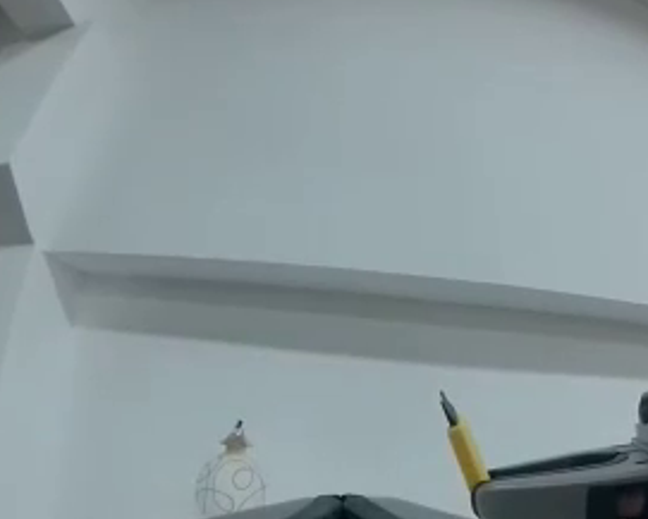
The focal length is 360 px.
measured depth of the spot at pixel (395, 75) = 93.4 centimetres.
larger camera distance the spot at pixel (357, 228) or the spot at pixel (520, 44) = The spot at pixel (520, 44).
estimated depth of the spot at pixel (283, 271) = 76.4 centimetres.
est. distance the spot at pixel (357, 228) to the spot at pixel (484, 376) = 45.1 centimetres.
